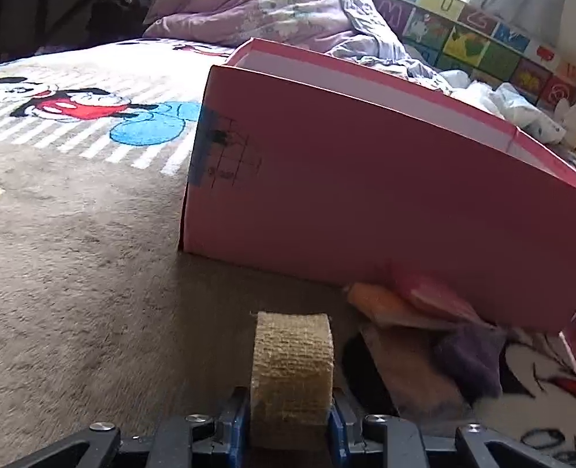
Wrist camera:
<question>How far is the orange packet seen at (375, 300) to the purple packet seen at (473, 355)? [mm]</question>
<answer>57 mm</answer>
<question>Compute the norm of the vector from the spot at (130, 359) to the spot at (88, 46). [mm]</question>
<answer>1613 mm</answer>
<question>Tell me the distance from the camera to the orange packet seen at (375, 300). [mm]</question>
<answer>213 mm</answer>
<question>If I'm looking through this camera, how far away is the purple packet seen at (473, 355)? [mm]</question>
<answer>192 mm</answer>
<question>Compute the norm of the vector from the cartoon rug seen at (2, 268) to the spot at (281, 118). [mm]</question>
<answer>159 mm</answer>
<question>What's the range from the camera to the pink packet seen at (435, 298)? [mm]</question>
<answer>195 mm</answer>
